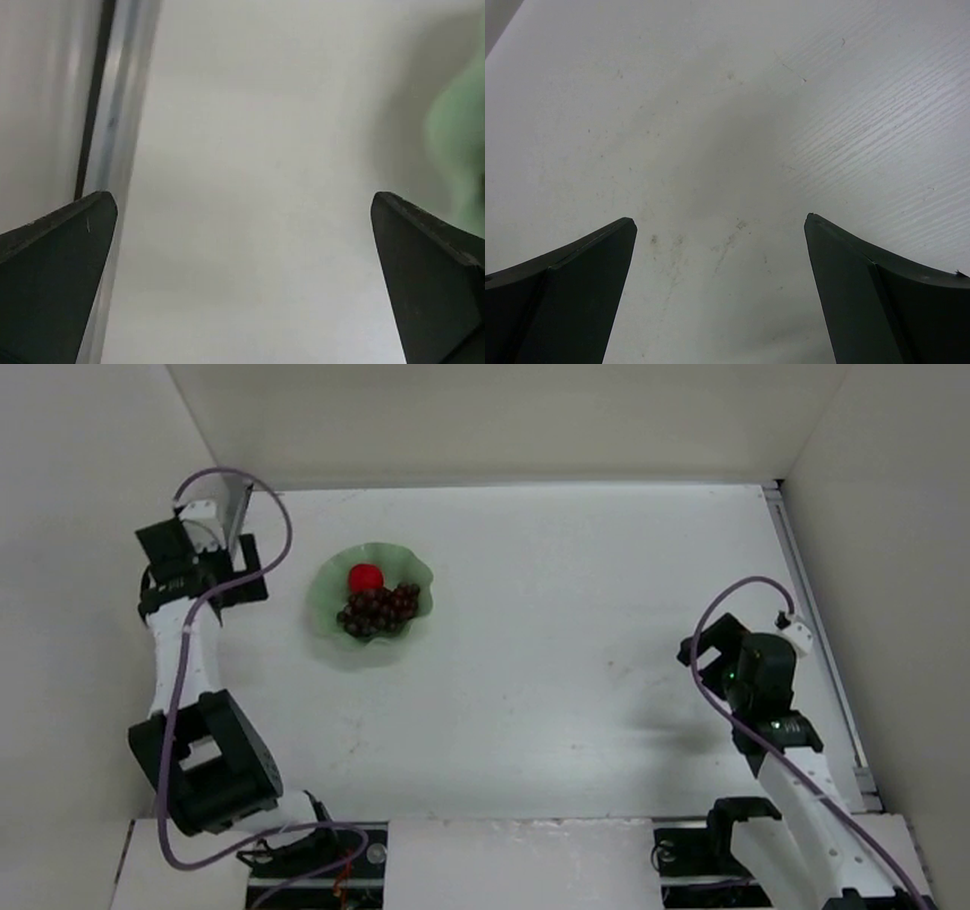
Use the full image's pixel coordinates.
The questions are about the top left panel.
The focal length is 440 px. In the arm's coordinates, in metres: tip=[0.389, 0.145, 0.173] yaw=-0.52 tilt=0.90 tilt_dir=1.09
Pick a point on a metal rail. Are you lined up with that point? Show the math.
Metal rail: at (123, 102)
Going straight down, the gripper lands at: (260, 182)
Offset right in the picture ≈ -0.096 m
Offset up in the picture ≈ 0.055 m
Picture right, in the arm's axes = (cos(yaw), sin(yaw)) = (cos(-0.52), sin(-0.52)) = (0.868, -0.497)
Picture up, in the arm's axes = (-sin(yaw), cos(yaw)) = (0.497, 0.868)
Move = offset right × picture right + offset up × picture up = -0.096 × (0.868, -0.497) + 0.055 × (0.497, 0.868) = (-0.056, 0.095) m
New position = tip + move = (0.389, 0.145) + (-0.056, 0.095) = (0.333, 0.240) m
Length of the move = √((-0.056)² + 0.095²) = 0.110 m
Lined up (within 0.02 m)? 0.110 ≥ 0.02, so no
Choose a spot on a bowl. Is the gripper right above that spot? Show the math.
Bowl: at (465, 119)
Going straight down, the gripper lands at: (260, 182)
Offset right in the picture ≈ 0.127 m
Offset up in the picture ≈ 0.039 m
Picture right, in the arm's axes = (cos(yaw), sin(yaw)) = (cos(-0.52), sin(-0.52)) = (0.868, -0.497)
Picture up, in the arm's axes = (-sin(yaw), cos(yaw)) = (0.497, 0.868)
Move = offset right × picture right + offset up × picture up = 0.127 × (0.868, -0.497) + 0.039 × (0.497, 0.868) = (0.130, -0.029) m
New position = tip + move = (0.389, 0.145) + (0.130, -0.029) = (0.519, 0.116) m
Length of the move = √(0.130² + (-0.029)²) = 0.133 m
Lined up (within 0.02 m)? 0.133 ≥ 0.02, so no
